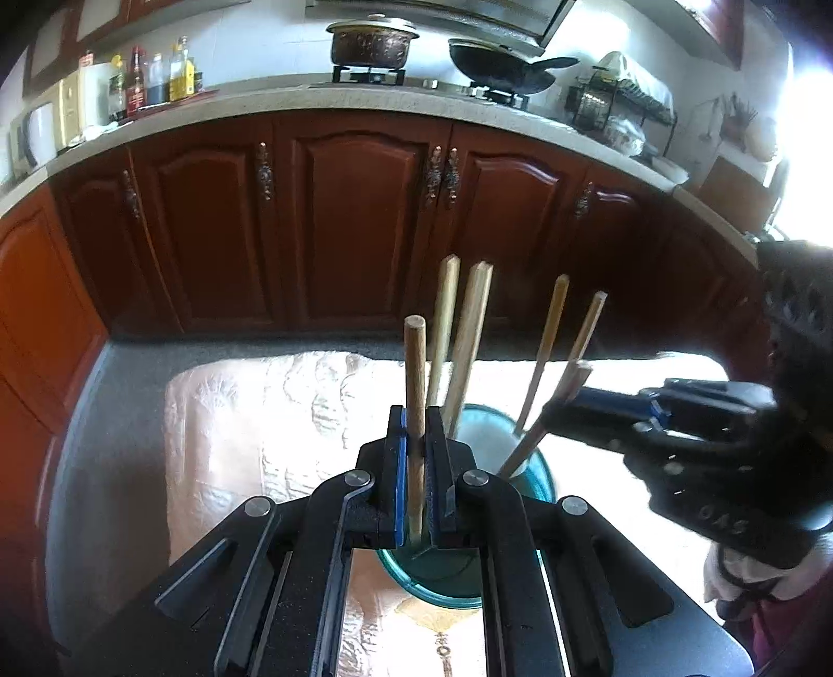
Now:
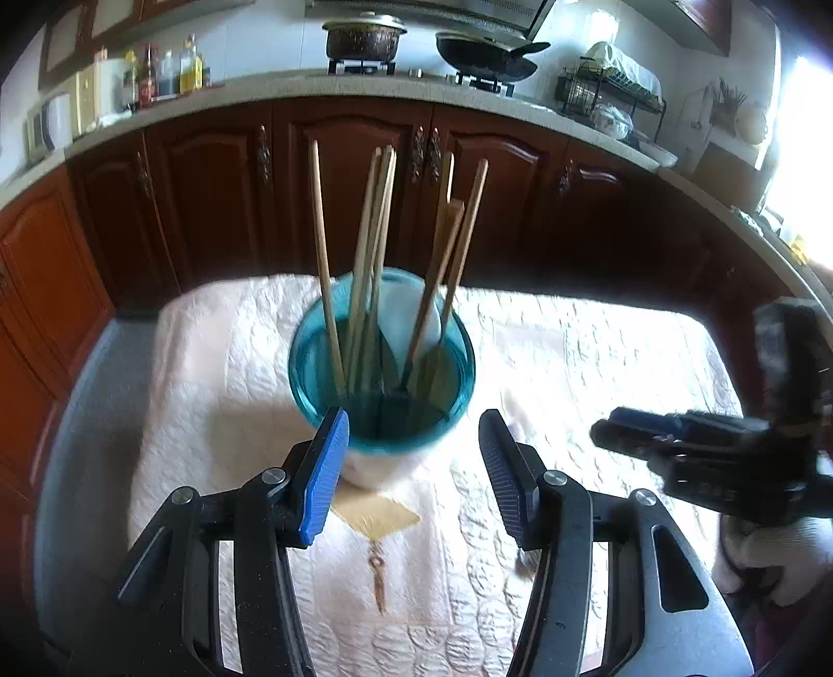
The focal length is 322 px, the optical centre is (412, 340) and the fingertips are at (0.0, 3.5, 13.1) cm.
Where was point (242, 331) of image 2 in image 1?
[273, 430]
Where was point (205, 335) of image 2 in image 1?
[229, 434]
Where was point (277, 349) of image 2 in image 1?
[317, 451]
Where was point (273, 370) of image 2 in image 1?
[316, 475]
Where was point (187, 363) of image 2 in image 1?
[213, 466]
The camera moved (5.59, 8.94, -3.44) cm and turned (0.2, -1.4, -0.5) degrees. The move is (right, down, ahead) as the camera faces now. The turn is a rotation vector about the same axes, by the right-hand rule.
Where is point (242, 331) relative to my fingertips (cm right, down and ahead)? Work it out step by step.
Same point in image 1: (273, 430)
Lens distortion: too large to triangulate
Estimated depth ≈ 29.8 cm
Right of the camera ≈ -17.5 cm
Down from the camera ≈ -0.9 cm
Offset = (right, down, depth) - fingertips = (-17.5, -0.9, 29.8) - (0.0, 3.5, 13.1) = (-17.5, -4.4, 16.7) cm
Would the fingertips close on that exact spot? no
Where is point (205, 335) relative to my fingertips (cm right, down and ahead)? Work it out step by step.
Same point in image 1: (229, 434)
Lens distortion: too large to triangulate
Estimated depth ≈ 28.6 cm
Right of the camera ≈ -21.6 cm
Down from the camera ≈ -0.6 cm
Offset = (right, down, depth) - fingertips = (-21.6, -0.6, 28.6) - (0.0, 3.5, 13.1) = (-21.6, -4.1, 15.5) cm
Would the fingertips close on that exact spot? no
